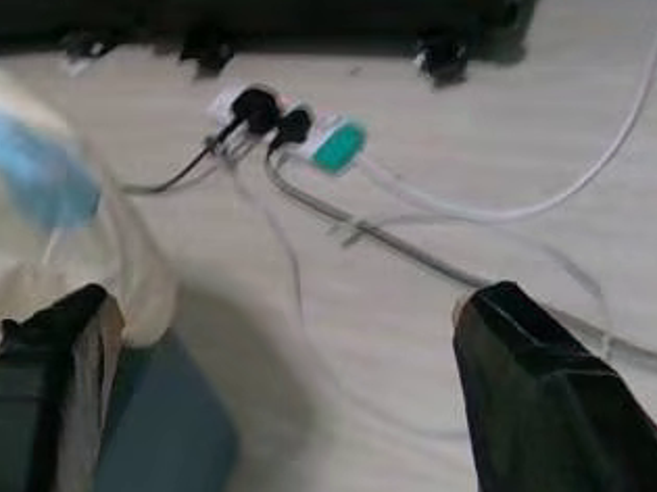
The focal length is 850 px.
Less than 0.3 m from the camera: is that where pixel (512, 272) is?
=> No.
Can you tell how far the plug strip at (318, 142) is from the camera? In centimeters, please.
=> 85.2 cm.
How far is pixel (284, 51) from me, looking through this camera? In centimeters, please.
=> 96.6 cm.
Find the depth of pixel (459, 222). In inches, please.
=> 30.8 in.
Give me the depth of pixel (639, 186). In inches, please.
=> 29.8 in.
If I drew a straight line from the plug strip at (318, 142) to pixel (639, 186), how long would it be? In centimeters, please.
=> 29.1 cm.
